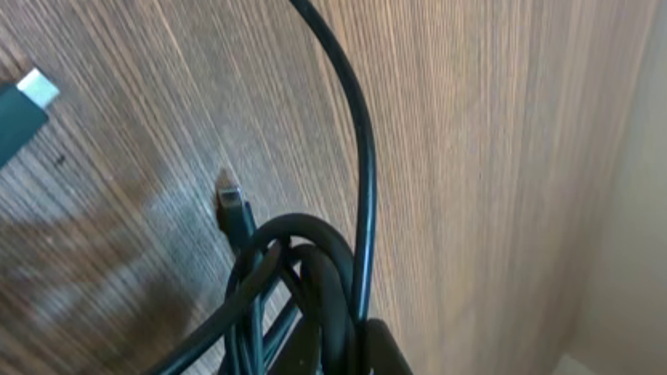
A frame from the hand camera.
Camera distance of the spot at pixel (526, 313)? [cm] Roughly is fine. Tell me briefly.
Estimated at 58 centimeters.
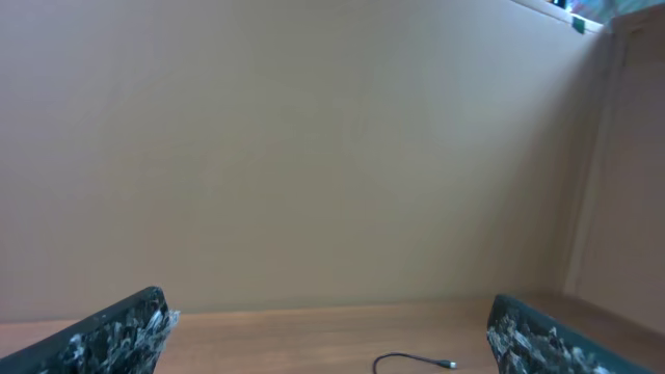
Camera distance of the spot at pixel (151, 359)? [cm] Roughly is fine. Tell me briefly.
Estimated at 9 centimeters.
